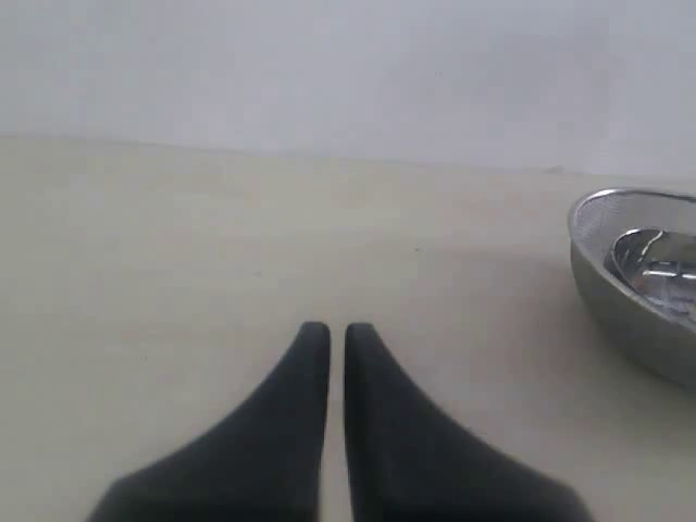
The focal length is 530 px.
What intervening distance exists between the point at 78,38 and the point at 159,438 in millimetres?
424

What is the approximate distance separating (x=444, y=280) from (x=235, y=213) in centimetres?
21.9

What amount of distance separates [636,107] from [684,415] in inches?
17.01

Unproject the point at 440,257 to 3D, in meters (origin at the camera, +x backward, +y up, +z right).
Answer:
(-0.516, -0.020, 0.092)

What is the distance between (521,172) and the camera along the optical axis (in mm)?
704

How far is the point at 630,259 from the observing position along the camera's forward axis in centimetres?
44.5

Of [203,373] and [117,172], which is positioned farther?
[117,172]

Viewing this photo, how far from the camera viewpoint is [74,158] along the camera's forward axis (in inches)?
23.96

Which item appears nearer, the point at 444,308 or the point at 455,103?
the point at 444,308

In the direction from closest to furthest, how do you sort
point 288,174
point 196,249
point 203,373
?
point 203,373 < point 196,249 < point 288,174

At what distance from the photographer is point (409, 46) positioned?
23.40 inches

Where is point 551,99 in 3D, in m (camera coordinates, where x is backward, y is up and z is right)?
(-0.654, 0.167, 0.250)

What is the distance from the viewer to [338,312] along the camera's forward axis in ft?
1.42

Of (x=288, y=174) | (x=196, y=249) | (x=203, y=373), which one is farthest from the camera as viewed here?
(x=288, y=174)

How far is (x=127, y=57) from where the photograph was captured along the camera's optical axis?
564mm

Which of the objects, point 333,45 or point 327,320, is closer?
point 327,320

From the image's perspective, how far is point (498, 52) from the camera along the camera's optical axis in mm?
612

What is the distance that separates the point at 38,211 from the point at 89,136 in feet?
0.44

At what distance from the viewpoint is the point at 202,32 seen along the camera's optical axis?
558 mm

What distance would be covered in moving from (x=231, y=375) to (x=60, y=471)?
4.34 inches

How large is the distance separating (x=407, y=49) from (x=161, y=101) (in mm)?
278

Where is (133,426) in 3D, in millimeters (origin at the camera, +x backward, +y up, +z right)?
(-328, -115, -129)

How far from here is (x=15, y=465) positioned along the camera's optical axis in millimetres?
300
